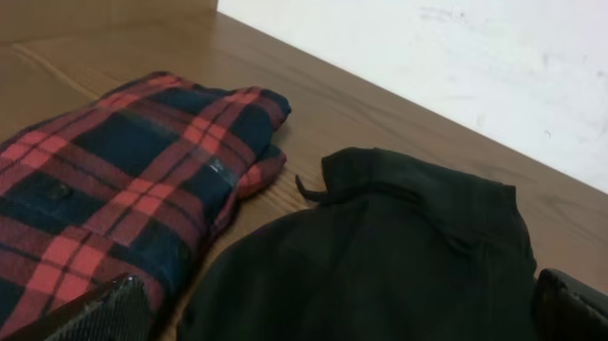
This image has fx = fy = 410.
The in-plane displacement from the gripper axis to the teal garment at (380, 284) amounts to 3.1 centimetres to the right and 11.3 centimetres down.
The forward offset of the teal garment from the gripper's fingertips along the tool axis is 11.8 centimetres.
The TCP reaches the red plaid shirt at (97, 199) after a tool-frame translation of 13.8 centimetres to the left, 5.9 centimetres down and 13.0 centimetres forward.
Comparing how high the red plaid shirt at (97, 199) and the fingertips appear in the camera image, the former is higher.
